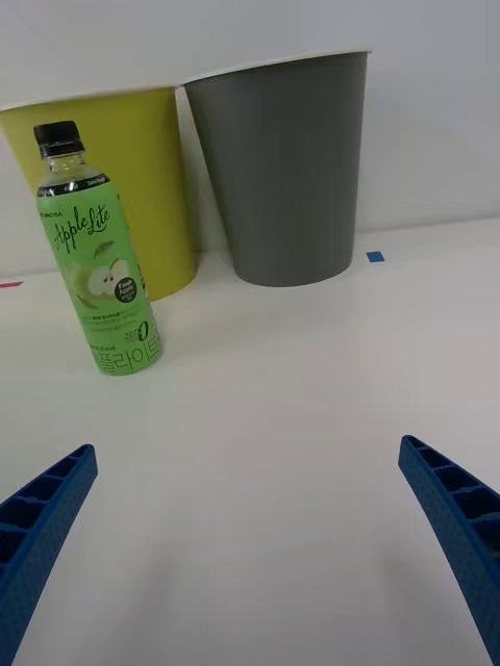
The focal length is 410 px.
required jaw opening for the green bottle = 6.0 cm
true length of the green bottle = 20.5 cm
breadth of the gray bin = 16.6 cm
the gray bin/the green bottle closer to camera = the green bottle
